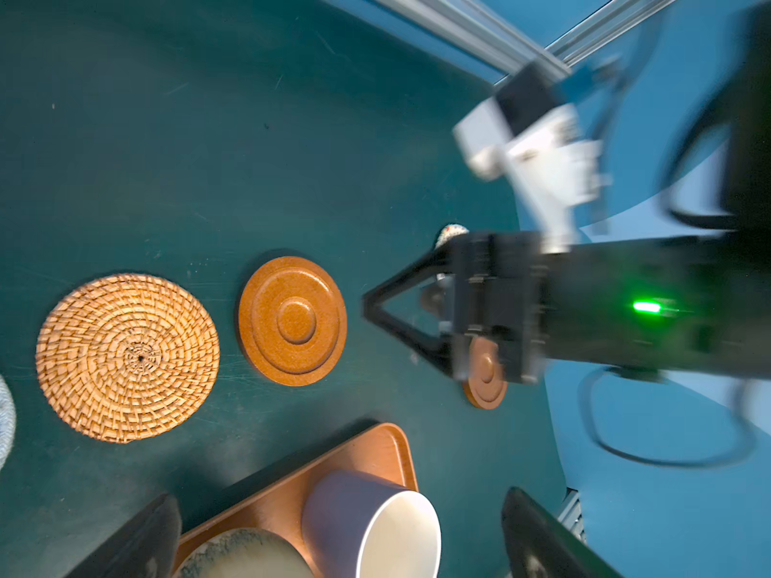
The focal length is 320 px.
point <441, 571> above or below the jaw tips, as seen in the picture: below
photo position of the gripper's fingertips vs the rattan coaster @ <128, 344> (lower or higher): lower
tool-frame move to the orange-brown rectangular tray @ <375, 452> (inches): 1.6 right, 7.2 down and 7.2 forward
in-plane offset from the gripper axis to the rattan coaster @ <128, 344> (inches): 5.5 left and 1.0 down
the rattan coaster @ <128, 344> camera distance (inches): 8.6
